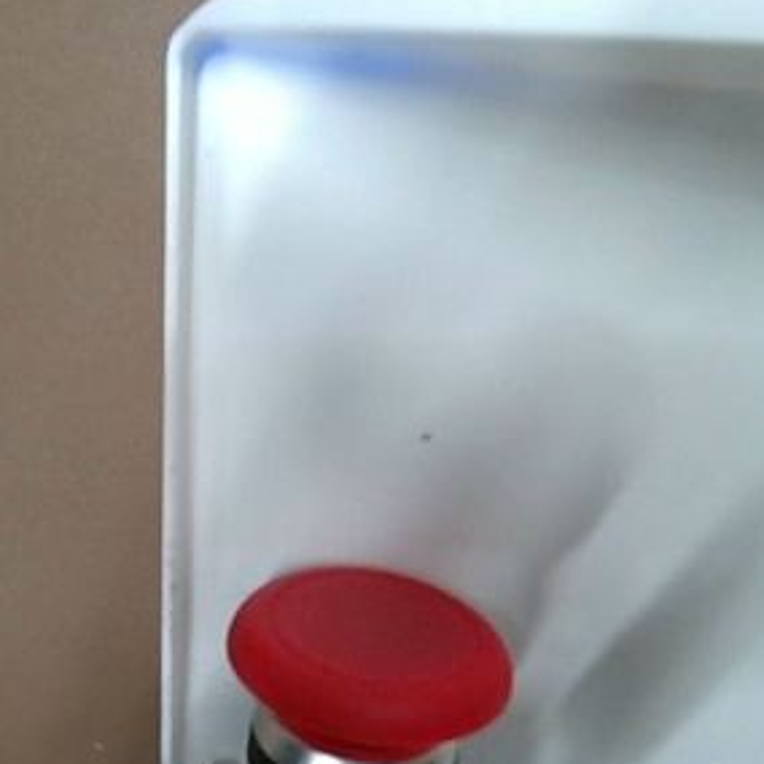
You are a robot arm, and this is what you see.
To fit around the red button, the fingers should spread 38 mm.
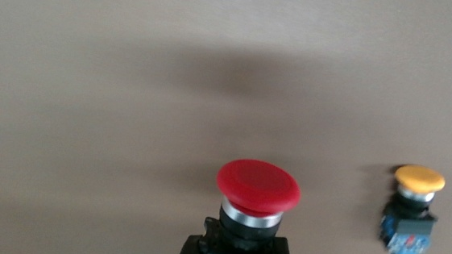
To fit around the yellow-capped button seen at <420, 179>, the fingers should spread 39 mm.
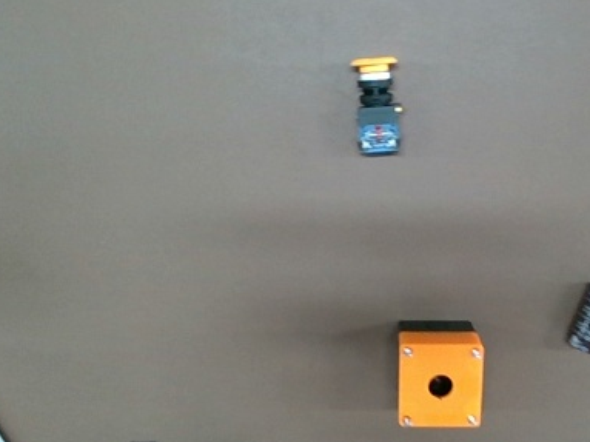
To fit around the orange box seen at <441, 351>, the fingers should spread 72 mm.
